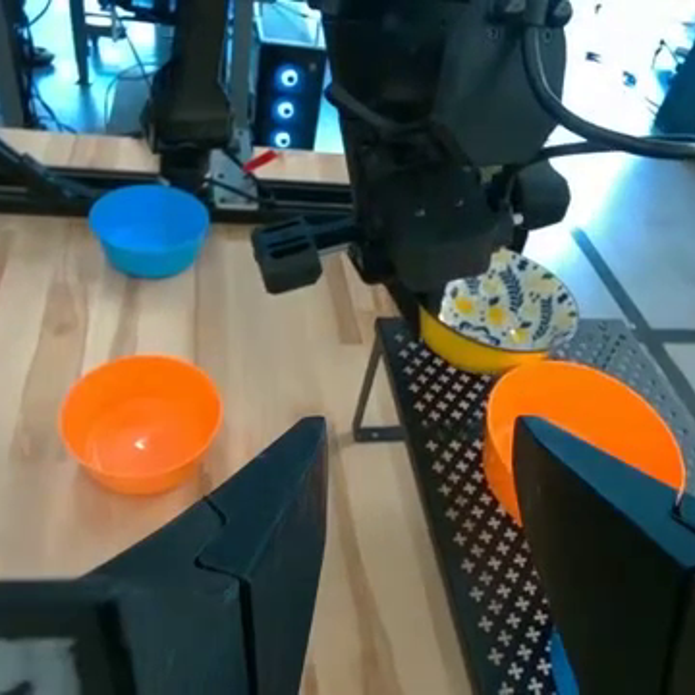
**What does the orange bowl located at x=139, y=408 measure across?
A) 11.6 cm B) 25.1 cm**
A

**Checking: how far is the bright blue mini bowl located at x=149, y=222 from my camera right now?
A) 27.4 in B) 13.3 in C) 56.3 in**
A

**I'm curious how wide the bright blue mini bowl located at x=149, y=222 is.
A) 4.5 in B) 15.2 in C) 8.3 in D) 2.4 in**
A

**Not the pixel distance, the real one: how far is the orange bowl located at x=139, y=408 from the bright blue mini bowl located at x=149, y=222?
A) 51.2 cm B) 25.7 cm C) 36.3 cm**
B

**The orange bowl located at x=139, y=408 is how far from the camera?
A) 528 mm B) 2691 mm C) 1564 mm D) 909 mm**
A

